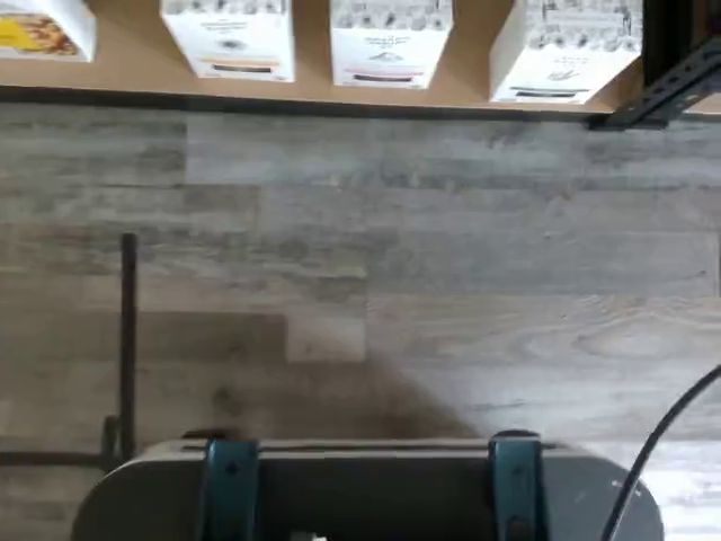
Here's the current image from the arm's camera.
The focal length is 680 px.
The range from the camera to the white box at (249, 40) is 732 millimetres.
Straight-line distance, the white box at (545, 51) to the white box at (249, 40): 311 millimetres.
